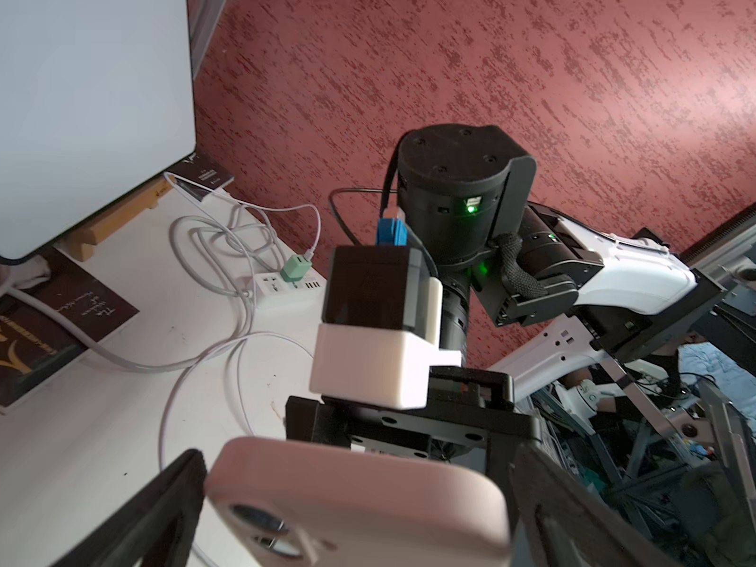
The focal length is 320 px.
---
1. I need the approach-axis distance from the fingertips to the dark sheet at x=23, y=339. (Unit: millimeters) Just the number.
183
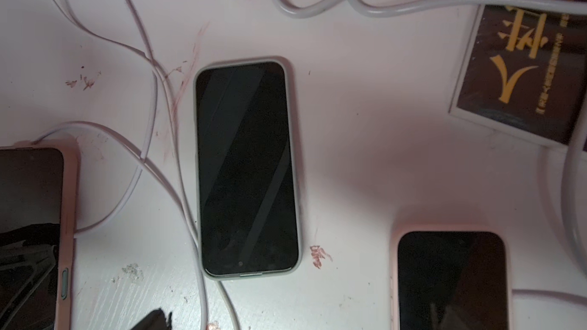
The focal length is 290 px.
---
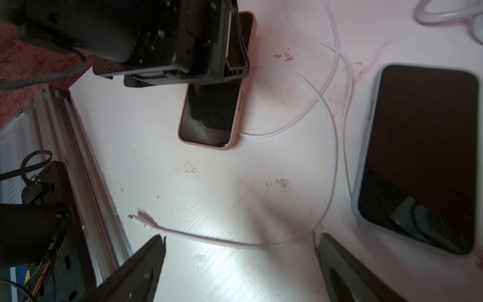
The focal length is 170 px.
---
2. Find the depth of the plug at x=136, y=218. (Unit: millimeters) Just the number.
202
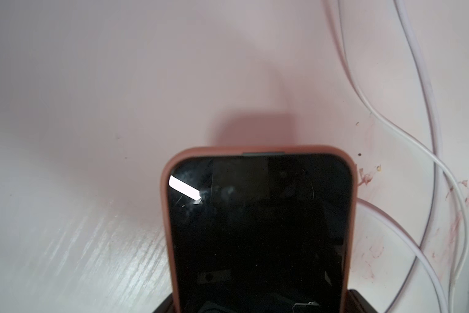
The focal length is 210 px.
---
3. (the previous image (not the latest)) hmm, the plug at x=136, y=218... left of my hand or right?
left
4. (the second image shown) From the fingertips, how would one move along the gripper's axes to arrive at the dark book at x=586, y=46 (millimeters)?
201 to the right, 67 up, 154 forward
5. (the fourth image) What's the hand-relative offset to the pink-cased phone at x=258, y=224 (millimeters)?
2 to the left, 41 up, 0 back
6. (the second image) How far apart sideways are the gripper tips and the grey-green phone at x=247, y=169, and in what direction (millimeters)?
41 to the left
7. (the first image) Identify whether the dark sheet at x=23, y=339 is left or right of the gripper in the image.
left
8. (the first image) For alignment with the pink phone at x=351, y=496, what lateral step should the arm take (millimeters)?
2 to the left
